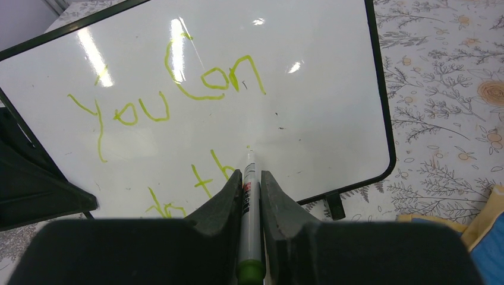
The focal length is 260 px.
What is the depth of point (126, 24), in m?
0.187
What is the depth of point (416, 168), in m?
0.275
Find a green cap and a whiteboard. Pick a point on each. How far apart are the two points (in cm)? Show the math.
Green cap: at (251, 270), depth ~ 7.5 cm
Whiteboard: at (247, 73), depth ~ 20.3 cm
Difference in the image plane ~ 9.4 cm
Depth difference = 20.3 - 7.5 = 12.8 cm
Distance = sqrt(difference in the image plane**2 + depth difference**2) = sqrt(9.4**2 + 12.8**2) = 15.9 cm
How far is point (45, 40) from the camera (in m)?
0.189
